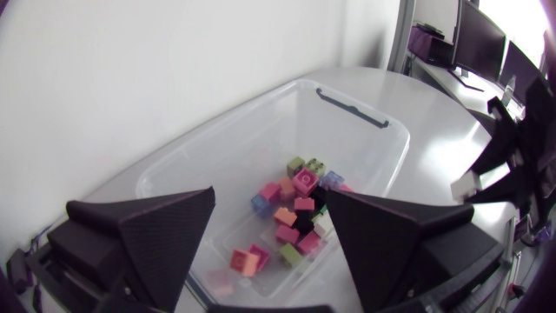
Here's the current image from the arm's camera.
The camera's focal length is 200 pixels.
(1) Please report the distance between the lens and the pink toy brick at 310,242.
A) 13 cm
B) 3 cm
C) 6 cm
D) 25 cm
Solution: D) 25 cm
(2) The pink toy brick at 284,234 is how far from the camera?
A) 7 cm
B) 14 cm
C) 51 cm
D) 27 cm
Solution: D) 27 cm
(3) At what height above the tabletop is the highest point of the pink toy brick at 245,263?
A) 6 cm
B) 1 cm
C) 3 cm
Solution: A) 6 cm
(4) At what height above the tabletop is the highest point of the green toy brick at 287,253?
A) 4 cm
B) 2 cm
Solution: A) 4 cm
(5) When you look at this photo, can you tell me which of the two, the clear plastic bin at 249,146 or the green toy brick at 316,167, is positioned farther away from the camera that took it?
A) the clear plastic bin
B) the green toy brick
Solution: B) the green toy brick
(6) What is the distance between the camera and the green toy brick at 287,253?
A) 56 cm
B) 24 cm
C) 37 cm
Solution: B) 24 cm
